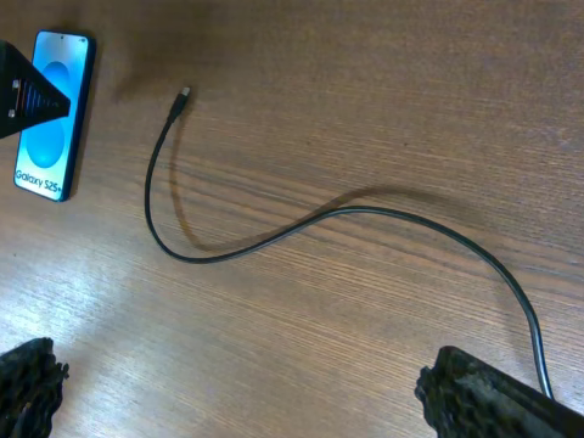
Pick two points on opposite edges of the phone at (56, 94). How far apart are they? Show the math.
Physical size ≈ 15.8 cm
Edges: (40, 195), (67, 33)
Apparent size = sqrt((67 - 40)^2 + (195 - 33)^2) = 164 px
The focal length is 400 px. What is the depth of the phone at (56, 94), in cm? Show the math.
Distance = focal length * physical size / apparent size = 400 * 15.8 / 164 = 38.5 cm
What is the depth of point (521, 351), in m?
0.242
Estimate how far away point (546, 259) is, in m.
0.235
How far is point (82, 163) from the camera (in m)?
0.380
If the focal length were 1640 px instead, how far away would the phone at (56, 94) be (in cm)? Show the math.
Distance = focal length * physical size / apparent size = 1640 * 15.8 / 164 = 158.0 cm
